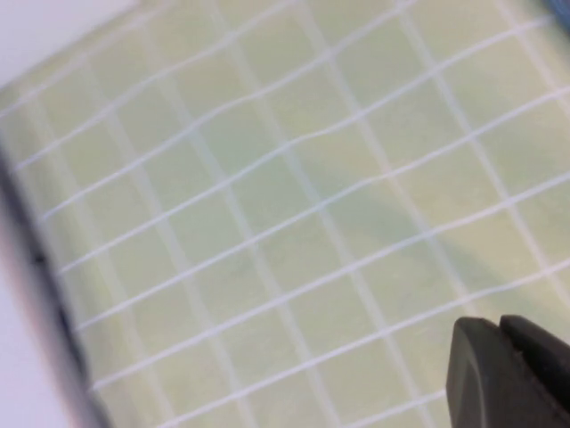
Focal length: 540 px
- distance the surface at (167, 298) to the surface at (461, 226): 195 mm
- the surface at (468, 119) depth estimate: 322 mm
- estimated depth of the surface at (80, 127): 401 mm
- the surface at (167, 298) depth value: 364 mm
- camera-to-surface at (293, 336) distance: 337 mm
